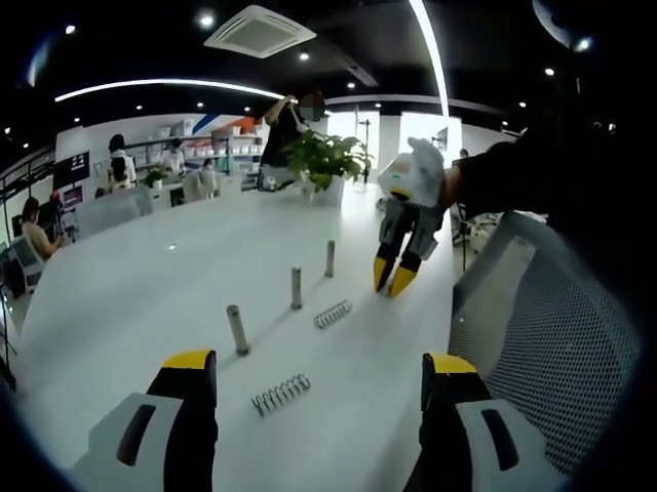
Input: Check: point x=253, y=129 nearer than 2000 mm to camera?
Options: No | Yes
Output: No
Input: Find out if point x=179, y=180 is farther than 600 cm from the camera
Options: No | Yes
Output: No
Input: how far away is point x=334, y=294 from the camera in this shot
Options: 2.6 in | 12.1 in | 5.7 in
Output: 12.1 in
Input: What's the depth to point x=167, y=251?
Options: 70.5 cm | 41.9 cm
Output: 41.9 cm
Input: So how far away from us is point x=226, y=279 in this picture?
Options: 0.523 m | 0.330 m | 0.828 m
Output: 0.330 m
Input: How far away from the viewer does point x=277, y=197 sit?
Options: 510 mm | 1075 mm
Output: 1075 mm
